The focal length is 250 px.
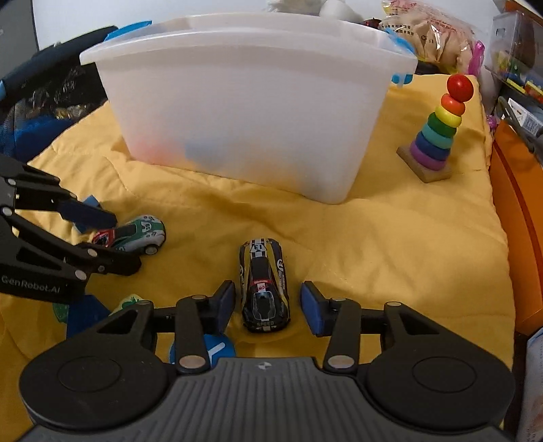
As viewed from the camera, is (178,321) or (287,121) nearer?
(178,321)

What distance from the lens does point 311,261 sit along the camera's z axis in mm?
166

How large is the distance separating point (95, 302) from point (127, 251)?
4.6 cm

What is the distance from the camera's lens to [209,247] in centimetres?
17.2

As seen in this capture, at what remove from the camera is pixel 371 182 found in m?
0.226

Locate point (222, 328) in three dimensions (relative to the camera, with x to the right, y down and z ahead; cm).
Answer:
(-2.0, 4.2, 10.1)

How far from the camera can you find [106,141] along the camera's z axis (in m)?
0.251

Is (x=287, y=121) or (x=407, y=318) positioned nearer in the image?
(x=407, y=318)

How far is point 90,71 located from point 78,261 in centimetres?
99.7

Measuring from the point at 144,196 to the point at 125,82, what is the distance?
0.100 meters

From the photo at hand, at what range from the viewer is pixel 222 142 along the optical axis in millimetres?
186

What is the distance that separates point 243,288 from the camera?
0.135 meters

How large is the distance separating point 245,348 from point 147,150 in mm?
195

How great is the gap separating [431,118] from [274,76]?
0.626 feet

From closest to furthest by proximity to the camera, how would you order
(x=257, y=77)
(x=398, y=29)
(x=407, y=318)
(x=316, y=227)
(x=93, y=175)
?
(x=407, y=318), (x=257, y=77), (x=316, y=227), (x=93, y=175), (x=398, y=29)

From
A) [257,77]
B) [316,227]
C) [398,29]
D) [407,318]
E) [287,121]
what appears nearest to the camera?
[407,318]

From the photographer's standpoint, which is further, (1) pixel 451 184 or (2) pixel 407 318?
(1) pixel 451 184

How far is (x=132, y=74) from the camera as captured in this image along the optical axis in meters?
0.146

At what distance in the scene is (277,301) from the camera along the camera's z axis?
13.0 cm

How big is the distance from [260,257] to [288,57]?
0.116 metres

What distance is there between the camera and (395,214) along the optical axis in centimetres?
19.7

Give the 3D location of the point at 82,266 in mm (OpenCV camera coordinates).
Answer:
(-105, 21, 114)

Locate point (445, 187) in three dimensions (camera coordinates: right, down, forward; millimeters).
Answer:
(196, -48, 231)
